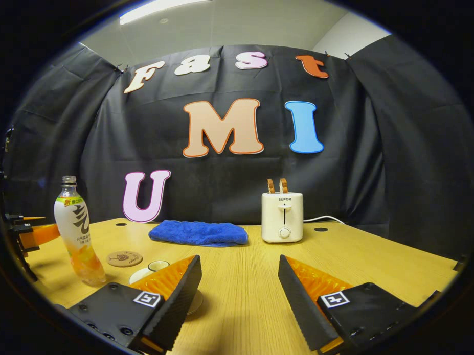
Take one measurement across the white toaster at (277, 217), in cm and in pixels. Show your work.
Actual size ≈ 12.2 cm
Edge pixels: (261, 217), (302, 217)
Apparent size = 302 - 261 = 41 px
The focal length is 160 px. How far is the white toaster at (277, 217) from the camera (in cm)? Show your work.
Depth = focal length · actual size / apparent size = 160 · 12.2 / 41 = 47.6 cm
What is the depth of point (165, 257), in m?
0.339
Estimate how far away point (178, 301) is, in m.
0.069
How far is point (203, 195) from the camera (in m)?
0.756
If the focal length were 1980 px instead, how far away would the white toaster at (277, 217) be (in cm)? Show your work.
Depth = focal length · actual size / apparent size = 1980 · 12.2 / 41 = 589.2 cm
